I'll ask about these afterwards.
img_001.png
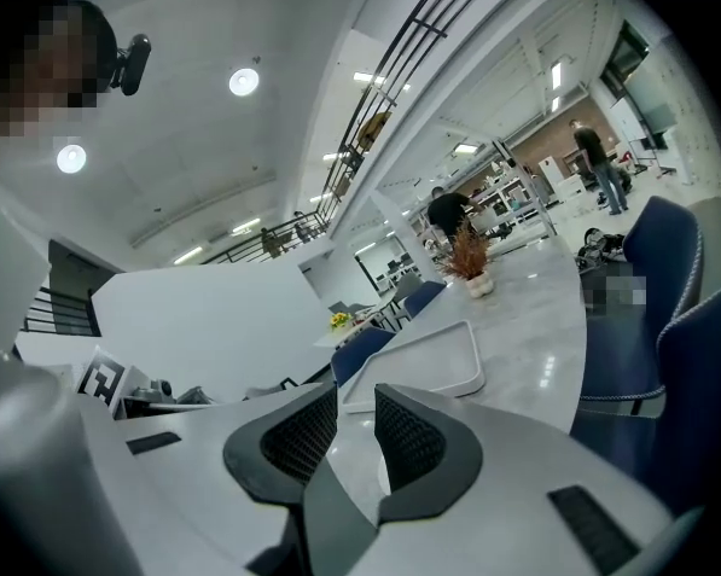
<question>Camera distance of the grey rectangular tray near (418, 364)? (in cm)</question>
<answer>47.6 centimeters.</answer>
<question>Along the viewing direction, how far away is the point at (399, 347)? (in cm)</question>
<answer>61.7 centimeters.</answer>
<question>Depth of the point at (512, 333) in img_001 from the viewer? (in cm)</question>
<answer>35.4 centimeters.</answer>
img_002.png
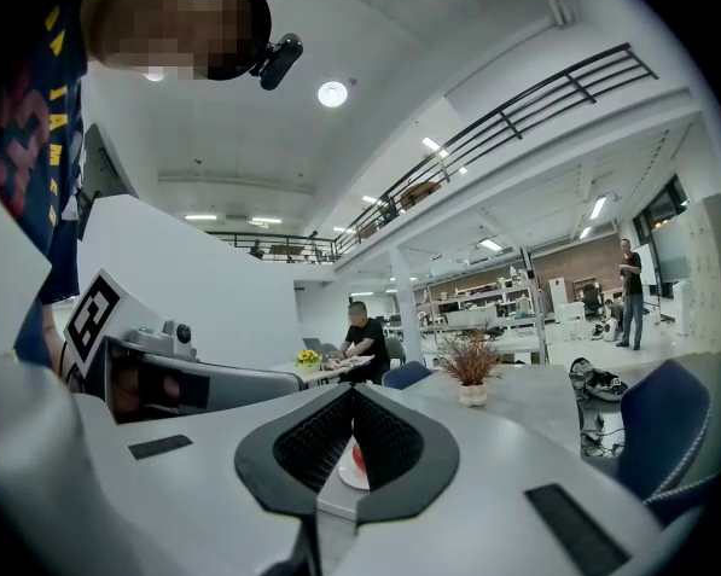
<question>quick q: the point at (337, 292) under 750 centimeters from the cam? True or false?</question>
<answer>True.</answer>
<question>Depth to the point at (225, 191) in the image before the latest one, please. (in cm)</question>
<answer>430.2 centimeters.</answer>
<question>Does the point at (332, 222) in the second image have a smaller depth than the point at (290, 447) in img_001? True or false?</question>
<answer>False.</answer>
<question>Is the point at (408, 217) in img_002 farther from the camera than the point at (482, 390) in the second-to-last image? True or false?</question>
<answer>True.</answer>
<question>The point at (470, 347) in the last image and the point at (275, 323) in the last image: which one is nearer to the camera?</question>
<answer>The point at (470, 347) in the last image.</answer>
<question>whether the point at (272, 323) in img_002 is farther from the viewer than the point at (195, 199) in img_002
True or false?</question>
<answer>False.</answer>
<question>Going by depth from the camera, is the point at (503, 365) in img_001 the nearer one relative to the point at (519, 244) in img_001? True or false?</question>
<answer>True.</answer>
